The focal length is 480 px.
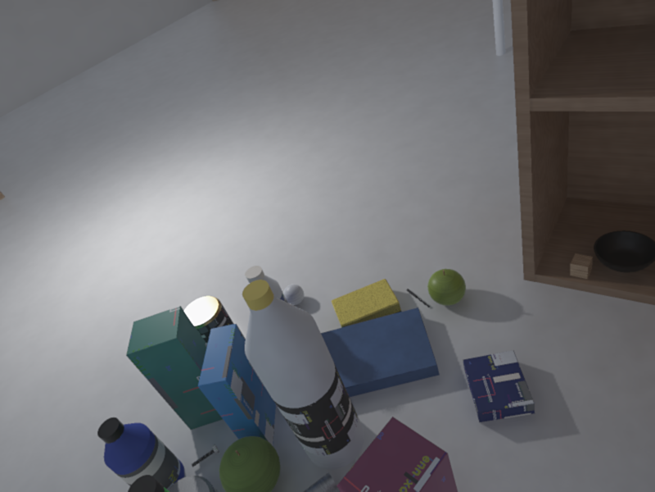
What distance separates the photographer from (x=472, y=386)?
671 millimetres

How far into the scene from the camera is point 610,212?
860mm

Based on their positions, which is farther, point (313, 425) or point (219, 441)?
point (219, 441)

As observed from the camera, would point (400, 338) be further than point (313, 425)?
Yes

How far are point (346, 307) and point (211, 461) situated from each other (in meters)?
0.324

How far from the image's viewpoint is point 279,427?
739mm

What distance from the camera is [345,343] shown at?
79.4 centimetres

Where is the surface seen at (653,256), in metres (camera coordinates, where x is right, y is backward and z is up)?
(0.496, -0.736, -0.016)

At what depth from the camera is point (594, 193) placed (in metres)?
0.887

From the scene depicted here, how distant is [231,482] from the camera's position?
0.623m

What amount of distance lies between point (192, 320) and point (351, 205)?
19.06 inches

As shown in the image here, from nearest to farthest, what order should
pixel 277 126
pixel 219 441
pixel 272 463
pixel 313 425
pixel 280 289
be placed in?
pixel 313 425 → pixel 272 463 → pixel 219 441 → pixel 280 289 → pixel 277 126

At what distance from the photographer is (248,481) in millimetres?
619

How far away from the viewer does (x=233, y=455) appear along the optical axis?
2.095 ft

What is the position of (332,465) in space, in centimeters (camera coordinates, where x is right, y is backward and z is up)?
(0.7, -65.8, -29.8)

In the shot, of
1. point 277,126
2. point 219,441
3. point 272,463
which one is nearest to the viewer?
point 272,463

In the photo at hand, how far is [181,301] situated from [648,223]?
90.2cm

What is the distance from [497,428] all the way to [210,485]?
1.299 feet

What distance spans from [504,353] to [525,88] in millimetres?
362

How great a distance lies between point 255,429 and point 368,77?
1370mm

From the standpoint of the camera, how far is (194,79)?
91.85 inches

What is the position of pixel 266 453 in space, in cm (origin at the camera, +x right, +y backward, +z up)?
(-8.1, -64.3, -27.5)
